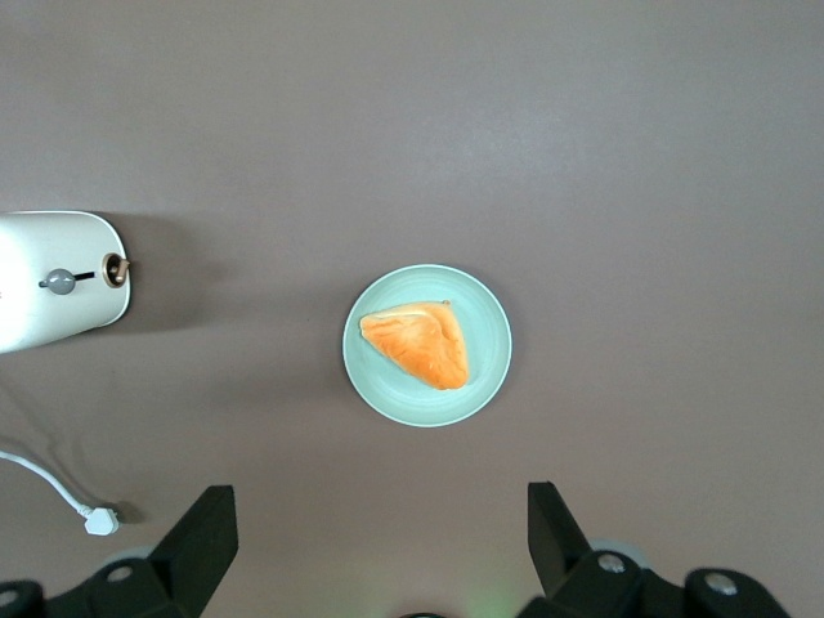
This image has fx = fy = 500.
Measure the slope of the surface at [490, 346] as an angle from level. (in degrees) 9°
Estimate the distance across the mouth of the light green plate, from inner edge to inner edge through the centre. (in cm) 18.3 cm
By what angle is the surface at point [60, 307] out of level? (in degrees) 86°
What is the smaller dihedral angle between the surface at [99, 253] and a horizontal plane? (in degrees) 88°
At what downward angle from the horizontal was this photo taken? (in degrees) 79°
